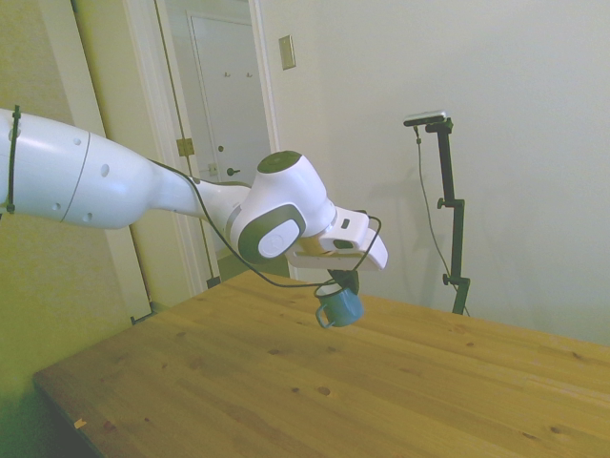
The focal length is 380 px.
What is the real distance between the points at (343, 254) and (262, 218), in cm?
18.9
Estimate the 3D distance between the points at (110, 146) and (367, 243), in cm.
39.6
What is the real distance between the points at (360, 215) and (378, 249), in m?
0.066
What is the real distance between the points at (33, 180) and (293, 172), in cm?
30.8
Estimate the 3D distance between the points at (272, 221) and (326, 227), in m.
0.108
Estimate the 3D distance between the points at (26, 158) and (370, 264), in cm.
50.0
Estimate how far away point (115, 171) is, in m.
0.416
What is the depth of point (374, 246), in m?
0.625
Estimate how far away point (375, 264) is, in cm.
65.0
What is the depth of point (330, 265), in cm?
70.5
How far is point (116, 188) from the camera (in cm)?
41.8
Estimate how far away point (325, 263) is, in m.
0.706
